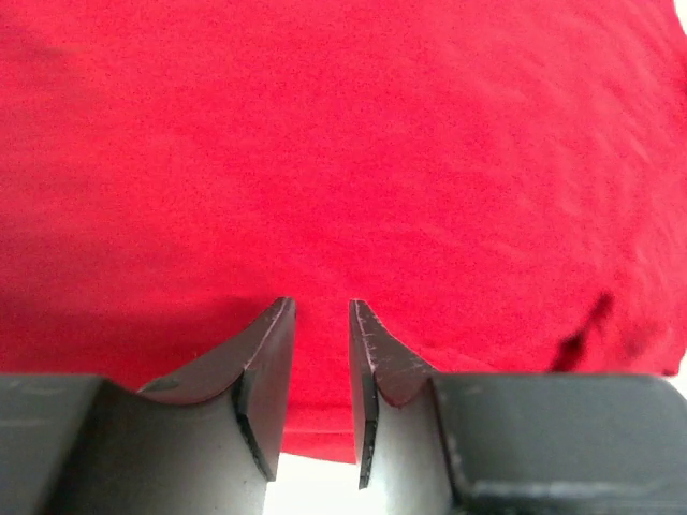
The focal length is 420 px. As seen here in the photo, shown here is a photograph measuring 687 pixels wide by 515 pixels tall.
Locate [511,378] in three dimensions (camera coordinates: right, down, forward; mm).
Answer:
(17, 11, 40)

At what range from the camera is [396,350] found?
0.10 meters

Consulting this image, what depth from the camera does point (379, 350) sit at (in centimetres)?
10.3

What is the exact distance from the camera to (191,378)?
80 mm

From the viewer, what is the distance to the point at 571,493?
3.1 centimetres

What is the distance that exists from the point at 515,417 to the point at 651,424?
0.39 inches

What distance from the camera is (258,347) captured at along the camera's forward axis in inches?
4.06

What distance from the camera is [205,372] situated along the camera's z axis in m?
0.09

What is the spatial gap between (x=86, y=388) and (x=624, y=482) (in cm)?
4.6

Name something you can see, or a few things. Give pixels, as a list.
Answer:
- hem (320, 439)

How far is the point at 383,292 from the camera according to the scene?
196 mm

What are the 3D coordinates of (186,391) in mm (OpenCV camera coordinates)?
(-26, 22, 72)

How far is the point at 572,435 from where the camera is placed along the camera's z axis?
0.03 m
